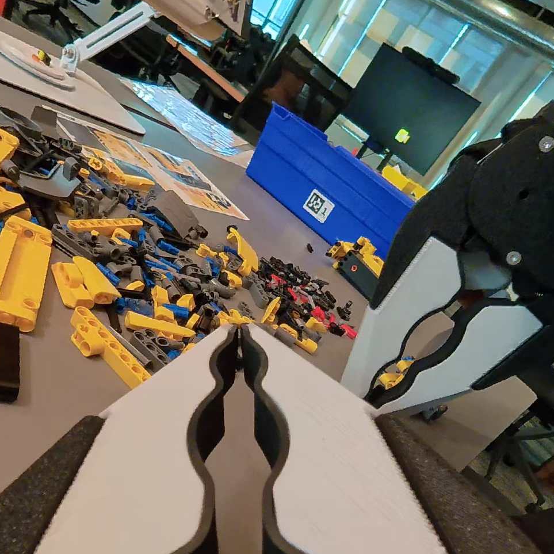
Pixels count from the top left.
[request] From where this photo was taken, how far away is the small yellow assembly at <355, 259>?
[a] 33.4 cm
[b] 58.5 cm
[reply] [b] 58.5 cm
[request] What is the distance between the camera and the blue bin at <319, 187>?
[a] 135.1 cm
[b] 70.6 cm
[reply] [b] 70.6 cm
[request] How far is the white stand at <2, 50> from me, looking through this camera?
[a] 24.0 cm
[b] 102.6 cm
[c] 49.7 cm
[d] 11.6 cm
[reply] [c] 49.7 cm
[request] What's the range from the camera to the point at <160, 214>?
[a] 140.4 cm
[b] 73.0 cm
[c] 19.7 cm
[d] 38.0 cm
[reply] [d] 38.0 cm
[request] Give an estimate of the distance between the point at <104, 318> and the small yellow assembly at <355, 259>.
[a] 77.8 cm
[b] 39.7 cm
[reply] [b] 39.7 cm
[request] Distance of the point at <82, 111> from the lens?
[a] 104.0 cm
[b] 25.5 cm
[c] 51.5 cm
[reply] [c] 51.5 cm
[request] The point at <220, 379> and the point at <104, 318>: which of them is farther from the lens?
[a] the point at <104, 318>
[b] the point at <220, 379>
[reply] [a] the point at <104, 318>
